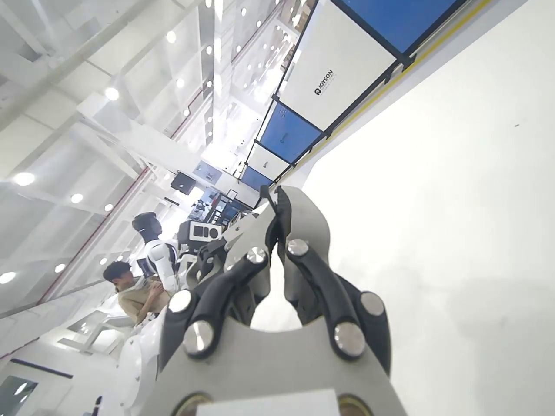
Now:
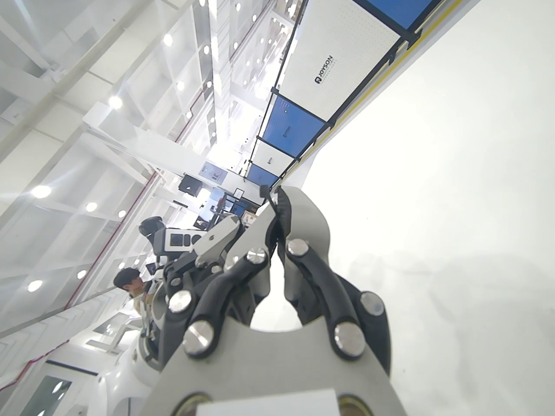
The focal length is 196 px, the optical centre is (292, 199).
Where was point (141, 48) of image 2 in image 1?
[143, 42]
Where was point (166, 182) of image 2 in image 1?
[157, 178]
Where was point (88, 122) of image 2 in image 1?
[82, 111]
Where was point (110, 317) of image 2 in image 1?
[86, 315]
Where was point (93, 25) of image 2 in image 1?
[95, 15]
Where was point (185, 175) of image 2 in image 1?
[178, 172]
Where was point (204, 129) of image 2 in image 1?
[200, 127]
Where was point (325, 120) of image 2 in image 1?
[322, 130]
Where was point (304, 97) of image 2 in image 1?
[303, 105]
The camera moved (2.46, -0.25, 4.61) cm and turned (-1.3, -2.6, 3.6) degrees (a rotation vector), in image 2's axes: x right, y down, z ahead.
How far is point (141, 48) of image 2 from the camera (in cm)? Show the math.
Match in image 1: (143, 42)
Lens distortion: small
Without the rotation = (143, 42) rotated by (1.3, 2.6, -3.6) degrees = (145, 49)
Parallax in x = 145 - 141 = 4 px, too small to triangulate
Depth: about 290.8 cm
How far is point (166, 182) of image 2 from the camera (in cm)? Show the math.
Match in image 1: (157, 178)
Lens distortion: small
Without the rotation = (157, 178) rotated by (1.3, 2.6, -3.6) degrees = (168, 182)
Parallax in x = 168 - 166 = 2 px, too small to triangulate
Depth: about 443.8 cm
